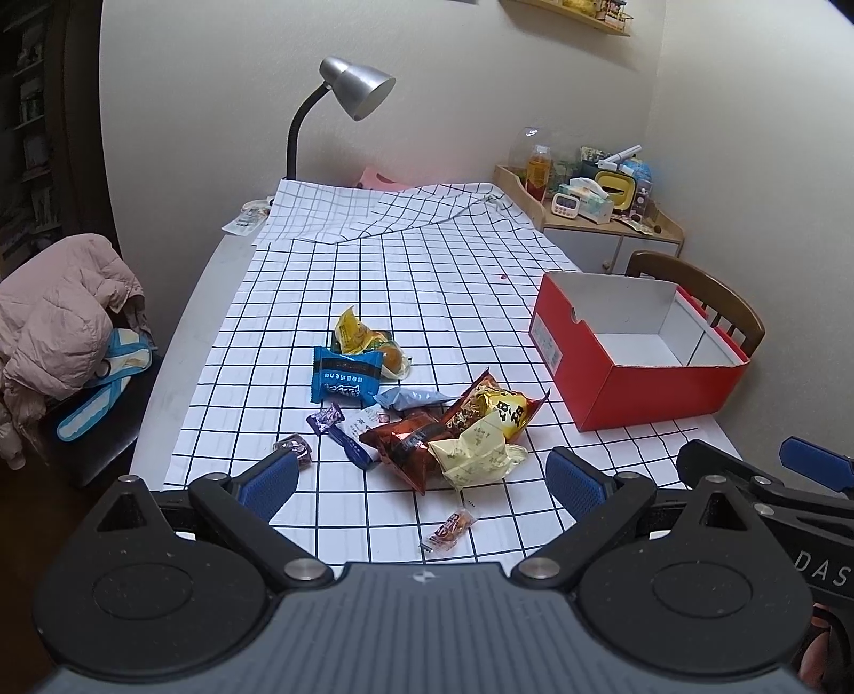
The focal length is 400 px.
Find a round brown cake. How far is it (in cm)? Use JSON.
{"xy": [394, 358], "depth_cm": 49.9}
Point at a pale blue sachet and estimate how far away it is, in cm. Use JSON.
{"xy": [411, 397], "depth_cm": 42.1}
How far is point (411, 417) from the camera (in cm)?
39.7
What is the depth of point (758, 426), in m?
0.865
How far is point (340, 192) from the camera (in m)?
0.971
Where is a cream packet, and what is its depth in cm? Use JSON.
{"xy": [477, 451], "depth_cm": 34.4}
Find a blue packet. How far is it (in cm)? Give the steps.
Pixel: (345, 378)
Opposite edges: (312, 374), (380, 380)
Size in the image = √((380 − 312)² + (380 − 374)²) = 68 px
Real size ≈ 8.0 cm
Depth = focal length × real size / size in the image = 400 × 8.0 / 68 = 47.1 cm
